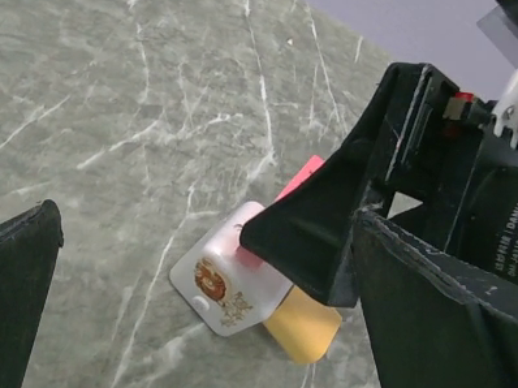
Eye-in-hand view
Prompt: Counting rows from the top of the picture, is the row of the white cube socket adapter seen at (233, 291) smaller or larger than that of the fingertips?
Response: The row number is larger for the white cube socket adapter seen at (233, 291).

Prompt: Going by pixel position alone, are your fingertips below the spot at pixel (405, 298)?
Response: No.

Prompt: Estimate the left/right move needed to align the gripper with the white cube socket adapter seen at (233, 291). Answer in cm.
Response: Roughly 1.0 cm to the right.

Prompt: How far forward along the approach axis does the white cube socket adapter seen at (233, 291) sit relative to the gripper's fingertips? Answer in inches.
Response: Roughly 1.8 in.

